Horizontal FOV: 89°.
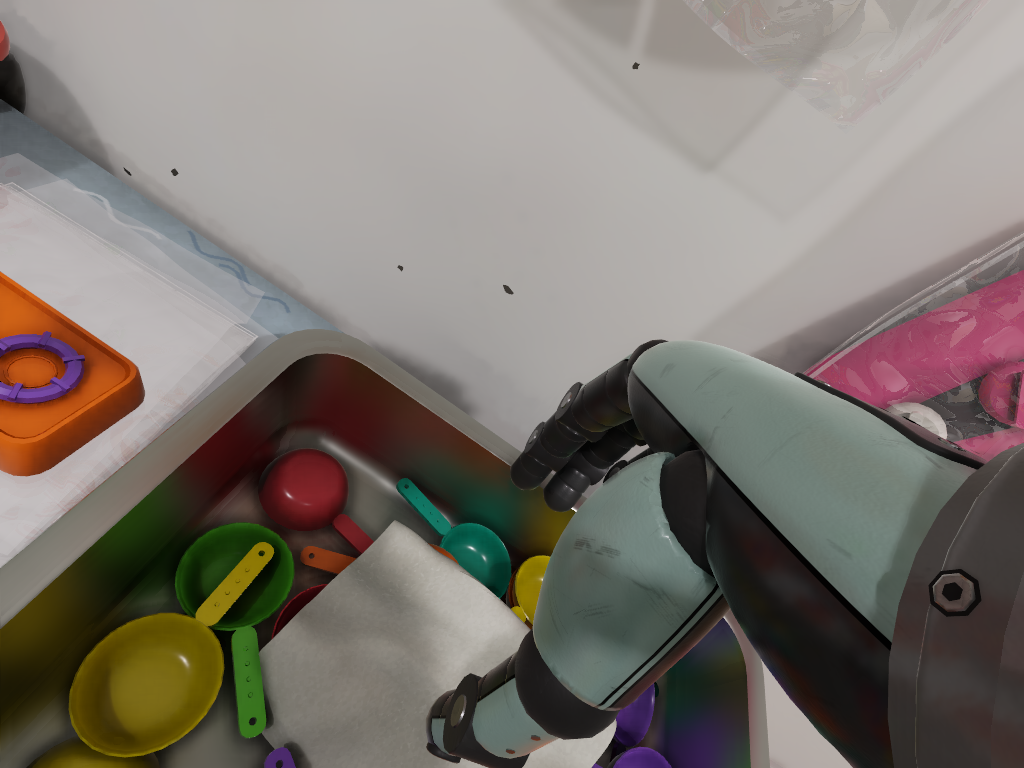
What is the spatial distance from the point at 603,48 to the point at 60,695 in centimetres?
29.1

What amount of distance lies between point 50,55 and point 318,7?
16.6cm

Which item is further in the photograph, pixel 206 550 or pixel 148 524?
pixel 206 550

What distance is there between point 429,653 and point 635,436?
0.120 meters

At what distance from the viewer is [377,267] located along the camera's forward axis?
0.293m

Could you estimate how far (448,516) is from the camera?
0.897 ft

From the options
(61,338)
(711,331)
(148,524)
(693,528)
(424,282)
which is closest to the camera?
(693,528)

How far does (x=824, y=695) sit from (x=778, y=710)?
51.4cm

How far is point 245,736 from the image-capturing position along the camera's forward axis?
6.74 inches

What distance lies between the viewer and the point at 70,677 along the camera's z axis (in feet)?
0.550

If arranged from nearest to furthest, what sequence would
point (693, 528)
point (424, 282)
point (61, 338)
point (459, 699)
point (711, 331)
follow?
point (693, 528)
point (459, 699)
point (61, 338)
point (711, 331)
point (424, 282)

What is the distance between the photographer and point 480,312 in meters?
0.291

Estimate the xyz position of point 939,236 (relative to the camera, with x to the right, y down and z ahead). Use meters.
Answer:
(0.169, -0.058, 0.206)

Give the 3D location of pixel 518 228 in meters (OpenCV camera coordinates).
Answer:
(0.003, -0.076, 0.255)

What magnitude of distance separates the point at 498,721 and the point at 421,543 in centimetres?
11.2

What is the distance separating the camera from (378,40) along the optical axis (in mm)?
221

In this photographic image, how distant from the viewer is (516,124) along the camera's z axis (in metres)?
0.226

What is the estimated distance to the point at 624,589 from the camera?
8.5cm

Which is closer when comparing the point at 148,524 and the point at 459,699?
the point at 459,699

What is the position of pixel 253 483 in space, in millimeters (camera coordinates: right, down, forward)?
(-116, 45, 234)

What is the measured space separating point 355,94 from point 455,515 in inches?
8.21

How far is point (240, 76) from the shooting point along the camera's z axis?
0.248 m

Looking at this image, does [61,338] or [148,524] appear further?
[61,338]
